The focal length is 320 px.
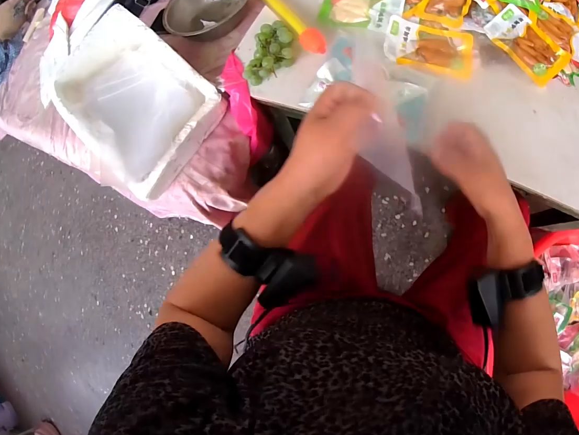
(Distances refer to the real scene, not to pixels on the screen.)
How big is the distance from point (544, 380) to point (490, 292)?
136mm

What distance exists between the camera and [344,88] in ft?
0.856

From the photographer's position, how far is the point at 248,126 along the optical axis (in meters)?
0.494

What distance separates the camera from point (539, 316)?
0.843ft

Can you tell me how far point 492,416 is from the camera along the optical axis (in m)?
0.182

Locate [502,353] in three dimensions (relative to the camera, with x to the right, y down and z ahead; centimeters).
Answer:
(22.9, 15.7, 27.7)

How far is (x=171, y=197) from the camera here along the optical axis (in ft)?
1.779

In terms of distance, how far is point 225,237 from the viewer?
0.983 ft

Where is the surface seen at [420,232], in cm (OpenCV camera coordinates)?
(36.1, 4.2, 83.6)

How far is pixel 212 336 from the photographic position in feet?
0.982

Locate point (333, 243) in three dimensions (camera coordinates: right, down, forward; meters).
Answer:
(0.062, 0.036, 0.448)

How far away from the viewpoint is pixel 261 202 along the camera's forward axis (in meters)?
0.285

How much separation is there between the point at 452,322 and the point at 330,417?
0.974 feet

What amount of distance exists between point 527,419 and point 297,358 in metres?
0.212

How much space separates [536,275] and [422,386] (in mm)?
178

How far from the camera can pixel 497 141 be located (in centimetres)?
38.3
